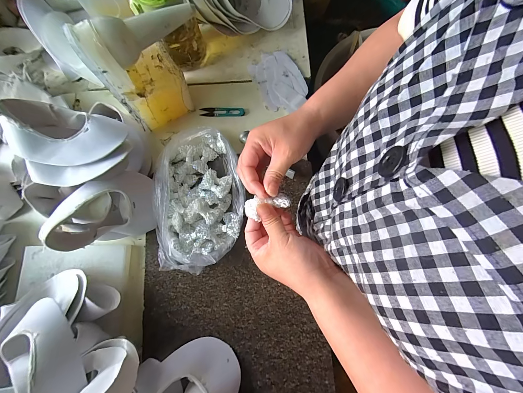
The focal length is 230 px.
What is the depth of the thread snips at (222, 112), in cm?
53.0
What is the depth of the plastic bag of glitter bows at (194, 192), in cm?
45.4
